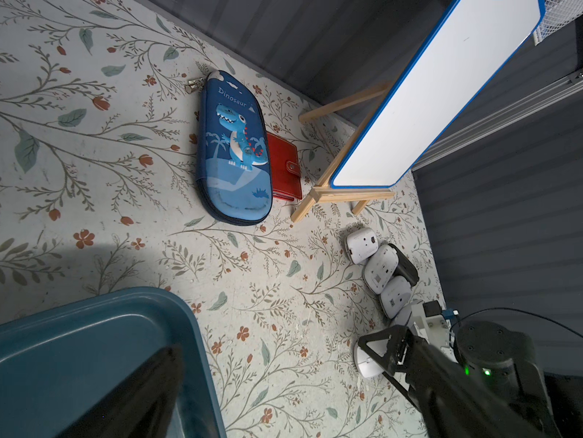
Prompt: To keep a napkin apart from the small whiteboard @ (482, 29), which side of the photo, right or left, should it be placed on?
Response: Left.

Prompt: Suppose someone pokes the white mouse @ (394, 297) so it slides right in the picture; does it go away from the centre or toward the centre of the frame?
Response: Away from the centre.

